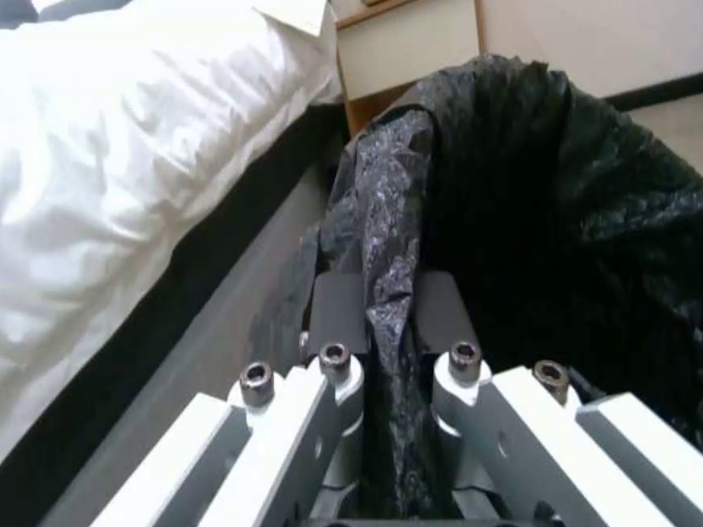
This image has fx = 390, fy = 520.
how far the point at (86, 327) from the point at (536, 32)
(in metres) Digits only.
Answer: 1.330
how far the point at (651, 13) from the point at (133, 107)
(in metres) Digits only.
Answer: 1.371
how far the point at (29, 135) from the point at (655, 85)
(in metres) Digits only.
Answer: 1.526
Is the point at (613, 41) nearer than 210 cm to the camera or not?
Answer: Yes.
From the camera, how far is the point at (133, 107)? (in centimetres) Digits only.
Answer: 51.2
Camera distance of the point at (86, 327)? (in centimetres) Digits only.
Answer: 43.4
